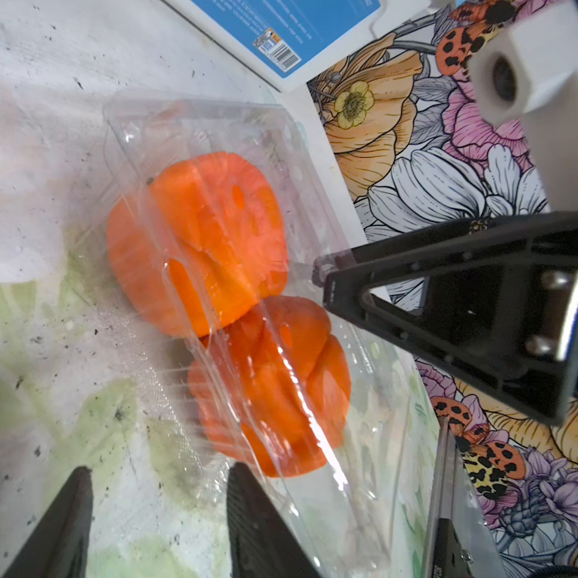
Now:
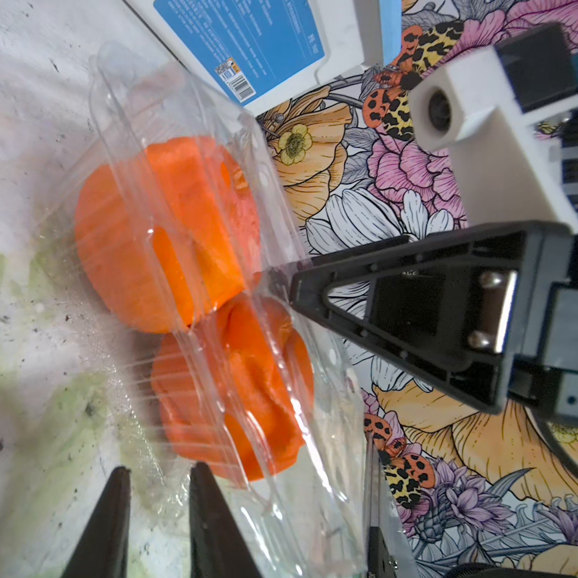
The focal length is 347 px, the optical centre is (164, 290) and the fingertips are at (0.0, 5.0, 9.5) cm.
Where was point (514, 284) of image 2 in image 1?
out of view
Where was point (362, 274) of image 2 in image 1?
[402, 274]
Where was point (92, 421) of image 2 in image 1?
[122, 425]
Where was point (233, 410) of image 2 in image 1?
[249, 419]
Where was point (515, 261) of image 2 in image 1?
out of view
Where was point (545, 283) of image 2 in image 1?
out of view
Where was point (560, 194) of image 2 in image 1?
out of view
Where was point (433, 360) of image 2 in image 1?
[482, 366]
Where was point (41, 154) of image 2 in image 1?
[67, 177]
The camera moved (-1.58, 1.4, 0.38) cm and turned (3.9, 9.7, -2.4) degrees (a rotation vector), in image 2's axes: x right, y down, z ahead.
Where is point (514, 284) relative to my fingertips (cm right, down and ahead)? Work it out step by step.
Match in image 1: out of view, so can't triangulate
Depth ≈ 12.1 cm
Right of the camera = (x - centre x) × depth / focal length = (514 - 164) × 12.1 / 347 = 12.2 cm
Down from the camera = (y - centre y) × depth / focal length = (284 - 290) × 12.1 / 347 = -0.2 cm
Offset = (right, down, depth) - fingertips = (12.2, -0.2, 12.1) - (0.0, 5.0, 9.5) = (12.2, -5.2, 2.6) cm
If I closed now, would that point be between the fingertips? no
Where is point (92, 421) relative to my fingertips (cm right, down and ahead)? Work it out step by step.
Match in image 1: (122, 425)
Lens distortion: small
Without the rotation = (122, 425) rotated by (-3.9, -9.7, 2.4) degrees = (52, 456)
Shift in x = 52 - 92 = -40 px
Pixels from centre = 52 - 164 = -112 px
Depth = (focal length × move right - pixels from centre × move ahead) / shift = (347 × (-1.58) - (-112) × 0.38) / (-40) = (-548.26 - (-42.56)) / (-40) = -505.7 / (-40) = 12.6 cm
Right of the camera ≈ -2.6 cm
Down from the camera ≈ 4.5 cm
Offset = (right, down, depth) - fingertips = (-2.6, 4.5, 12.6) - (0.0, 5.0, 9.5) = (-2.6, -0.5, 3.1) cm
If I closed now, would that point be between the fingertips? no
